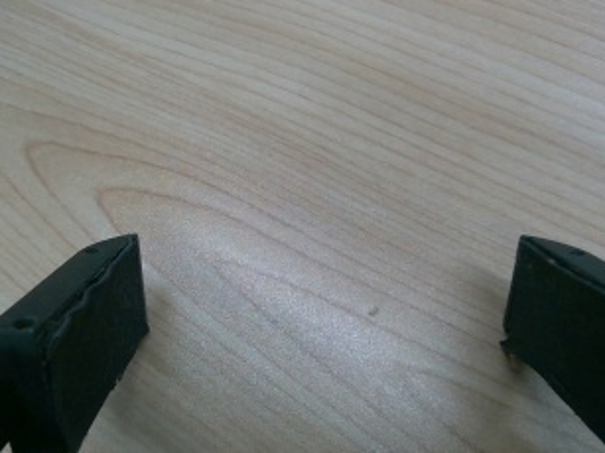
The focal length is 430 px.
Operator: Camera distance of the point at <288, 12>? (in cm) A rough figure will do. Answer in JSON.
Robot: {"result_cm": 14}
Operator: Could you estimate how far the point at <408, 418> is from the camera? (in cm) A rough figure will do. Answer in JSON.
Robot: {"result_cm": 9}
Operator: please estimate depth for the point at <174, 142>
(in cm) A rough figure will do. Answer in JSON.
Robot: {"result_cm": 12}
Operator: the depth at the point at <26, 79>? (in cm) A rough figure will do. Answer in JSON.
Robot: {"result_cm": 13}
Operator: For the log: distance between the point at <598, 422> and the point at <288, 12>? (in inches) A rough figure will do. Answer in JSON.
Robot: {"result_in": 5}
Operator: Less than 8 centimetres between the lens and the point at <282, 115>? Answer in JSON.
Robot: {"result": false}
